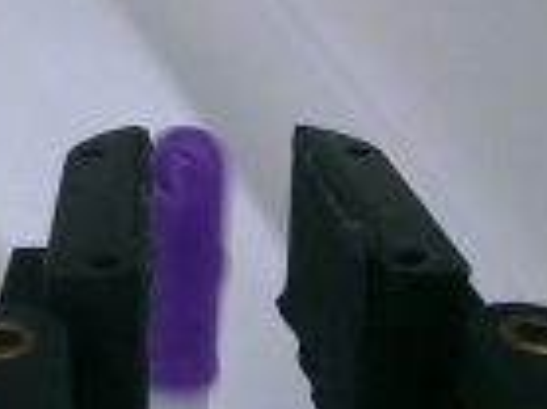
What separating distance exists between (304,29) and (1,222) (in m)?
0.113

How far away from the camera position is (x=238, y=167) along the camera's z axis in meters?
0.252

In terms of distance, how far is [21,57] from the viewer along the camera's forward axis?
25.0cm

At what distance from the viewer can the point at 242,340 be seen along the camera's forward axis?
0.233 m

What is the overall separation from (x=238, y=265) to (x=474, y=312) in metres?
0.167

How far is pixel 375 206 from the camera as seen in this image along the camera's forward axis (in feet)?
0.278

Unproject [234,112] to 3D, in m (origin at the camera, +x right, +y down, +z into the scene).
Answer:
(-0.013, -0.028, 0.259)

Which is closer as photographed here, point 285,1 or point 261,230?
point 261,230

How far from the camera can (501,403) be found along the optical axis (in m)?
0.067

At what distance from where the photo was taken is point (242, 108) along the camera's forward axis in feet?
0.853

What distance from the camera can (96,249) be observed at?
7.5 centimetres

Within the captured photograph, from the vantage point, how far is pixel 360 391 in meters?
0.079

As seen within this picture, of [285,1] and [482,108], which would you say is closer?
[482,108]

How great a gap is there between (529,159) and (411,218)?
165 millimetres

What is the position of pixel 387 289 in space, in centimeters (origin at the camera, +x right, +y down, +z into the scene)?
(0.9, 0.7, 7.6)
